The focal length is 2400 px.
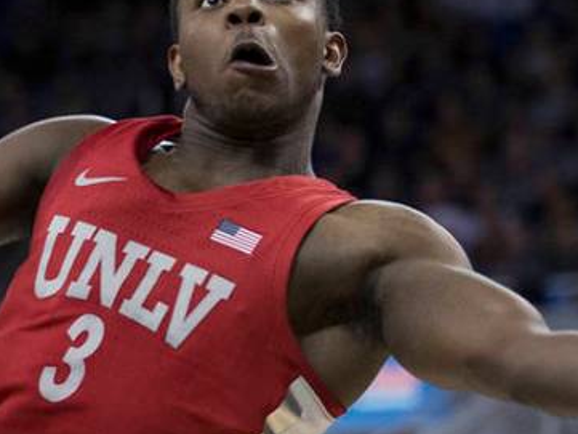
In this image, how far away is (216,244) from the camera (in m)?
4.11

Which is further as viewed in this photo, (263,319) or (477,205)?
(477,205)

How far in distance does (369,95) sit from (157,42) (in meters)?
2.11

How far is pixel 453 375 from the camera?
3856mm

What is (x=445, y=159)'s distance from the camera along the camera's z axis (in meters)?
15.6

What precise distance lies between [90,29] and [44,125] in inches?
556

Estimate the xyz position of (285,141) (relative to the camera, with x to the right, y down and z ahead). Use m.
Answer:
(-0.01, -0.14, 4.33)

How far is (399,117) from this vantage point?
1608 centimetres

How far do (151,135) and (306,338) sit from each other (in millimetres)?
576

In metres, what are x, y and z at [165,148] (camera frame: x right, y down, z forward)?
(-0.23, -0.13, 4.44)

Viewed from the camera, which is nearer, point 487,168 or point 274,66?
point 274,66

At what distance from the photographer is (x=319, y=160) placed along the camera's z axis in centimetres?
1588

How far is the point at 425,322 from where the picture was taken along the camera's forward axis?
3899mm

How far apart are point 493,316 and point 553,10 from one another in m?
13.7

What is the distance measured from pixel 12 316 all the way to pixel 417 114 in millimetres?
12246

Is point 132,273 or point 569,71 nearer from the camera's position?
point 132,273

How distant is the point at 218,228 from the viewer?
4.14 metres

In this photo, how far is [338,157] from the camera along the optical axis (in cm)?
1572

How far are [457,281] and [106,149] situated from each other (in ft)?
2.66

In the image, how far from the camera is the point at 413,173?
15642 mm

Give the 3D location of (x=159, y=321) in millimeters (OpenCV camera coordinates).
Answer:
(-219, 176, 4056)
